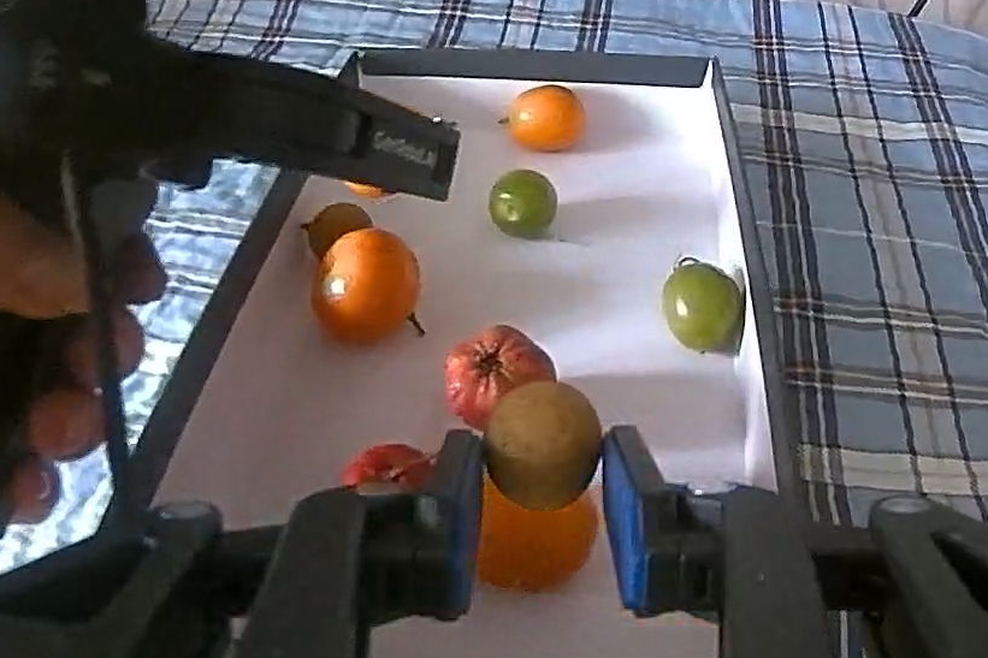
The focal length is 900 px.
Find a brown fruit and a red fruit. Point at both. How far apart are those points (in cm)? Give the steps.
Brown fruit: pixel (544, 428), depth: about 12.7 cm
Red fruit: pixel (491, 363), depth: about 25.8 cm
Offset in the image plane: about 1.7 cm
Depth offset = 25.8 - 12.7 = 13.1 cm
Distance = sqrt(offset in the image plane^2 + depth offset^2) = sqrt(1.7^2 + 13.1^2) = 13.2 cm
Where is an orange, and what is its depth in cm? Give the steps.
Pixel: (544, 119)
Opposite edges: (504, 117), (584, 117)
Apparent span = 584 - 504 = 80 px
Physical span: about 3.6 cm
Distance from the camera = focal length * physical span / apparent span = 900 * 3.6 / 80 = 40.5 cm
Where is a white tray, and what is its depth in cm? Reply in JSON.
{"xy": [651, 190], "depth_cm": 38.5}
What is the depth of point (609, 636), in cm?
21.9
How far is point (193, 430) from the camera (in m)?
0.250
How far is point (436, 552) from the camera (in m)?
0.091
